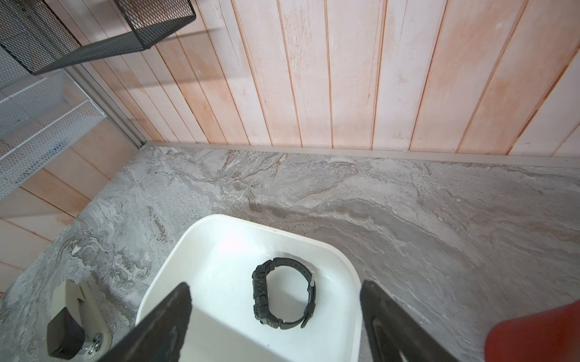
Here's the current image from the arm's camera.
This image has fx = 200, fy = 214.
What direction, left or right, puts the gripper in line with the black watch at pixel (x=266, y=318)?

Left

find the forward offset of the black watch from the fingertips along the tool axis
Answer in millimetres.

75 millimeters

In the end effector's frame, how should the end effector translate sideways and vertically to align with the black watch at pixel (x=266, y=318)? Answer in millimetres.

Left: 14 millimeters and down: 144 millimeters

